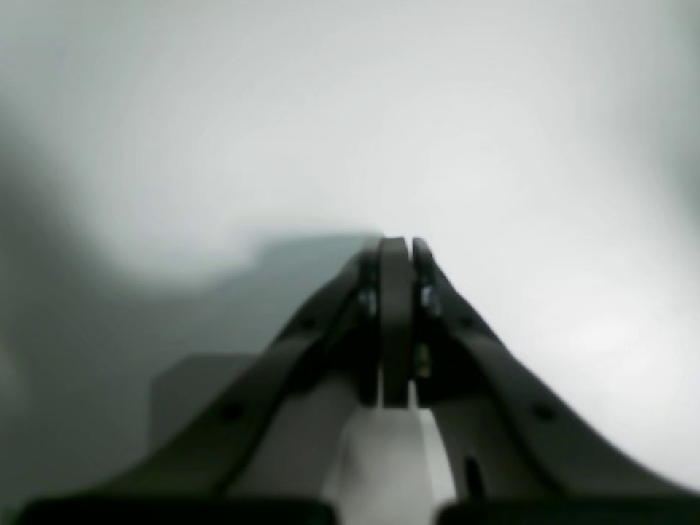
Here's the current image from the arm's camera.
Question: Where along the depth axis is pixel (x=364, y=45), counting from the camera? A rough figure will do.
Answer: That's 14 centimetres.

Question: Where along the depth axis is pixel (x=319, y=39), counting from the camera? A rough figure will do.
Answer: That's 14 centimetres.

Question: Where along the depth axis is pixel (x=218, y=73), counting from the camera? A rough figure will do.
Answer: That's 14 centimetres.

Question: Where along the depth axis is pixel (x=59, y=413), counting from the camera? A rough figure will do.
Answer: That's 14 centimetres.

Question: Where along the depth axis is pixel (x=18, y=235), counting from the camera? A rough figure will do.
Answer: That's 14 centimetres.

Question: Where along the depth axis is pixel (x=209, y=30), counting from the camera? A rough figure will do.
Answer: That's 14 centimetres.

